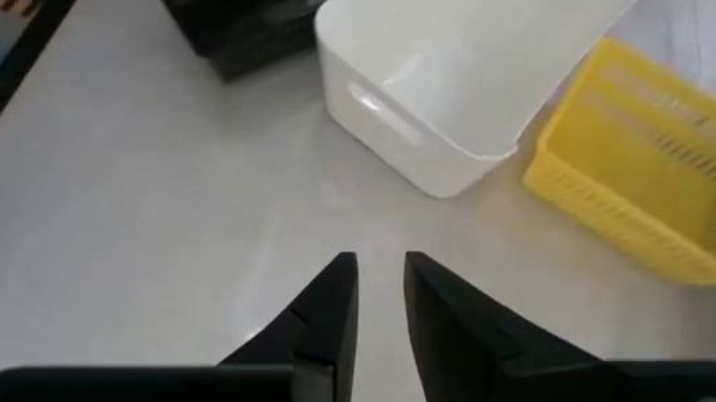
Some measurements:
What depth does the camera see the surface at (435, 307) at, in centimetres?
about 8.3 centimetres
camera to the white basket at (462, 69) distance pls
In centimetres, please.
about 35.1 centimetres
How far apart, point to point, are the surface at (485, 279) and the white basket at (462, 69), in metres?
about 0.166 metres
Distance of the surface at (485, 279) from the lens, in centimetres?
about 29.2 centimetres
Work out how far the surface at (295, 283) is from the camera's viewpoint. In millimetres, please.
about 278 millimetres
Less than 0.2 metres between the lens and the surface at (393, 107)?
no
